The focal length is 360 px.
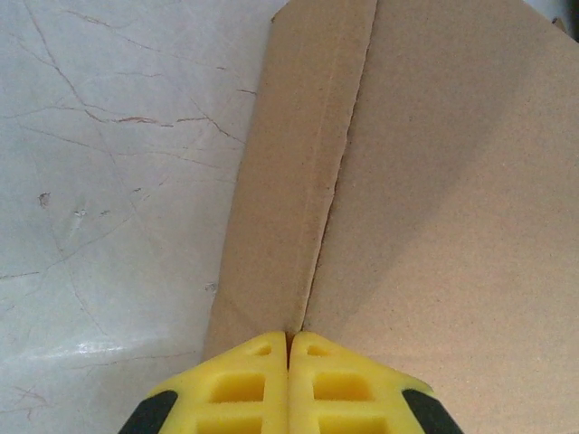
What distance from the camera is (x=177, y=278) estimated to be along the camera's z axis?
125 millimetres

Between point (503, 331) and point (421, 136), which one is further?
point (503, 331)

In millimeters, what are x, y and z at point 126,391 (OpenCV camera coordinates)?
(-56, 61, 124)

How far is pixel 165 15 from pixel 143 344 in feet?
0.36

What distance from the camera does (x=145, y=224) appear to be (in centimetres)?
11.7

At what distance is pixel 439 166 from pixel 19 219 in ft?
0.39

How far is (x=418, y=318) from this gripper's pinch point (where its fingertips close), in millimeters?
43

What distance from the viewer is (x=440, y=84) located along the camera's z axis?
93 millimetres

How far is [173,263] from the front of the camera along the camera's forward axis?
0.12 m

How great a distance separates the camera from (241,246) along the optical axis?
0.376 feet

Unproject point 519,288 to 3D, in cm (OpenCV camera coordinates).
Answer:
(8.8, 2.6, 13.1)

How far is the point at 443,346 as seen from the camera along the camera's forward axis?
0.384 feet

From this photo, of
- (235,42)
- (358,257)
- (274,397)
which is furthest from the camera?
(235,42)

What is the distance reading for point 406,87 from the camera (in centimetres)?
8.8

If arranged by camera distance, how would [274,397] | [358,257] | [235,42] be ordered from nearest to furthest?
[274,397]
[358,257]
[235,42]

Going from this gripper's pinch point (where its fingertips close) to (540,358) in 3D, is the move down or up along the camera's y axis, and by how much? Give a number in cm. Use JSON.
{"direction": "down", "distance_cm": 2.5}

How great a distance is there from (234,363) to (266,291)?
2.7 centimetres

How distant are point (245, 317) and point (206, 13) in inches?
3.82

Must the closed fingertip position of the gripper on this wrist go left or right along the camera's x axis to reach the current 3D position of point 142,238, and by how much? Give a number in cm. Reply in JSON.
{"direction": "left", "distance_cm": 4.8}

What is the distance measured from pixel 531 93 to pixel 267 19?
0.295 feet

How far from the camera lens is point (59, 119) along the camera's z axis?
0.330 ft

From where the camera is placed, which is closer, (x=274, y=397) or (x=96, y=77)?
(x=274, y=397)

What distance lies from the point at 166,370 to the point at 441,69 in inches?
5.20

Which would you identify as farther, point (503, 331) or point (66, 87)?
point (503, 331)

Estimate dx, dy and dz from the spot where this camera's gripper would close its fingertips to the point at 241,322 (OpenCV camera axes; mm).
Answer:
(-14, -3, 15)

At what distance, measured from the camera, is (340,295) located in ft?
0.30

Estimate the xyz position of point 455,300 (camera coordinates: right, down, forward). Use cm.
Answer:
(5.5, 2.7, 11.4)
